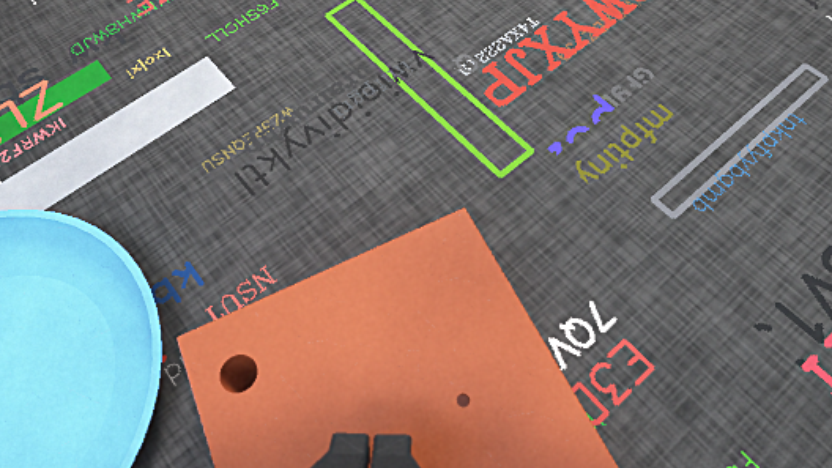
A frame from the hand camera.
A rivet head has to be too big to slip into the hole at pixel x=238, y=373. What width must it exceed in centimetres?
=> 1.3 centimeters
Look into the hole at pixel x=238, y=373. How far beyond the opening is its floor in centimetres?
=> 2.4 centimeters
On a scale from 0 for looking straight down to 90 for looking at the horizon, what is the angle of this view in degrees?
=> 25°
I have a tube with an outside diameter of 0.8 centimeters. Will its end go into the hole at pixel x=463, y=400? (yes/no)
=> no
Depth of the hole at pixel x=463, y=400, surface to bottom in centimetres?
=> 0.3 centimeters
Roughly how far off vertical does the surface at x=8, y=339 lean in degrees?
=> 90°
